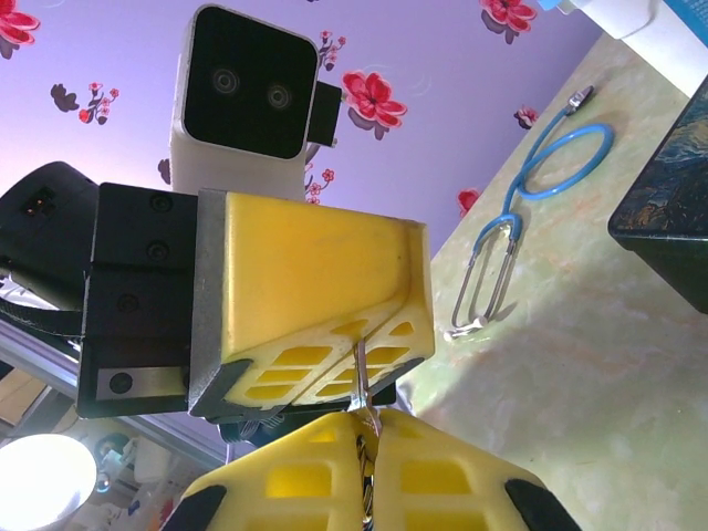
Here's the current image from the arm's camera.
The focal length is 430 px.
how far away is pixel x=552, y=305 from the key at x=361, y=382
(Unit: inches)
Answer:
13.6 in
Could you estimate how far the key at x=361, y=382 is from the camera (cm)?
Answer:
9.0 cm
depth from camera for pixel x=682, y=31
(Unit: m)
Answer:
0.320 m
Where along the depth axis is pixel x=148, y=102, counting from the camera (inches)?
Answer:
26.0 in
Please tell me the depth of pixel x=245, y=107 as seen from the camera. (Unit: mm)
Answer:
145 mm
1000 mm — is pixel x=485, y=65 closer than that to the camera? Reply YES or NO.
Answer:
YES
